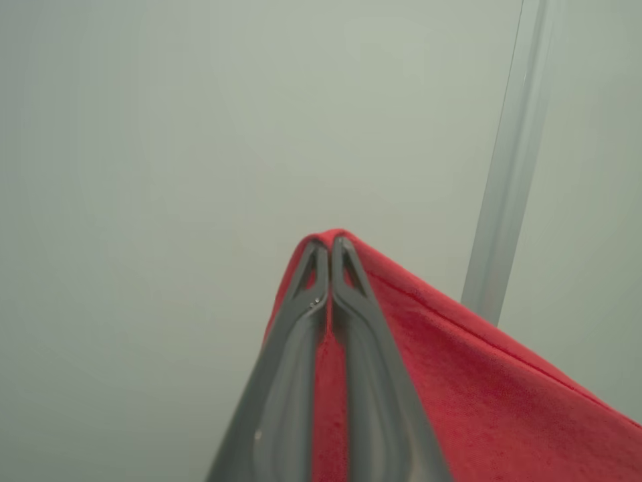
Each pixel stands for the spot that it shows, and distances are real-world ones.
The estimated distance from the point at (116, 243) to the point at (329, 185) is 12 in.
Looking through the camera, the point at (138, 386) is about 18 in away.
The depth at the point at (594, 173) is 21 in.
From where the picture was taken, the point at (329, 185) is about 18 in away.
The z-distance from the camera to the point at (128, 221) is 17 in.
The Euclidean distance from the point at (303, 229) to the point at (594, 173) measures 19 in.
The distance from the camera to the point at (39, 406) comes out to 17 in.
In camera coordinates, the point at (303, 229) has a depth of 18 in.
